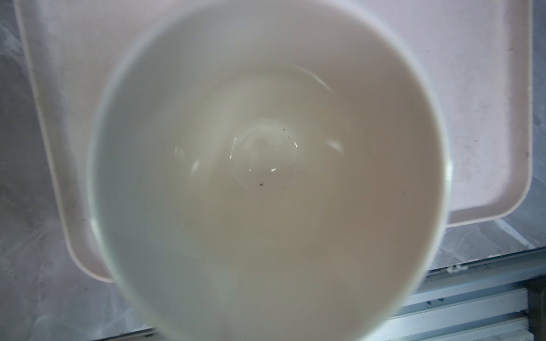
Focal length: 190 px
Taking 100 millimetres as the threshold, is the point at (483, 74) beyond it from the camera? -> yes
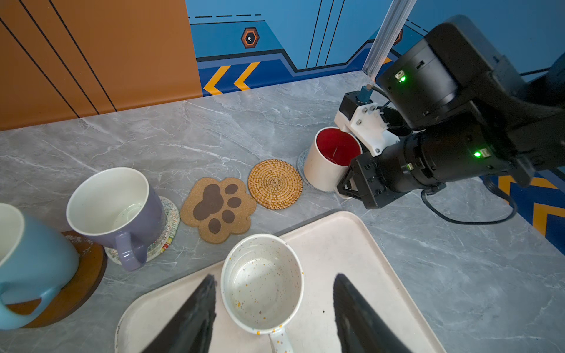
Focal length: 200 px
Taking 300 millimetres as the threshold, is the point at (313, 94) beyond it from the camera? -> yes
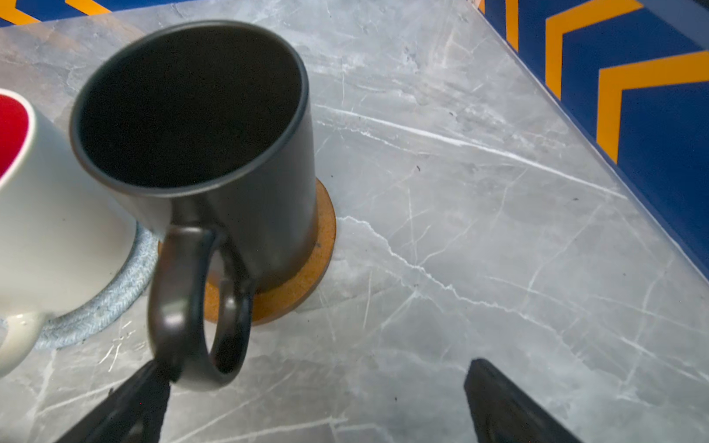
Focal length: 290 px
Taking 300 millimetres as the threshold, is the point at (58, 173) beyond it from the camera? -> no
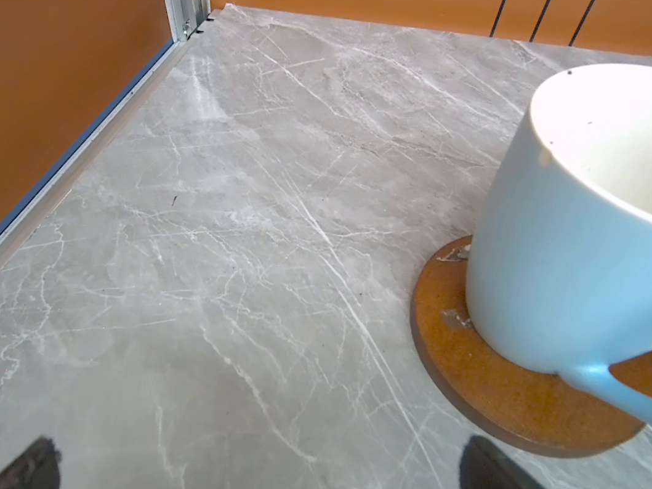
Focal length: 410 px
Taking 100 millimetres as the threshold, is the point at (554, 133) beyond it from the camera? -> yes
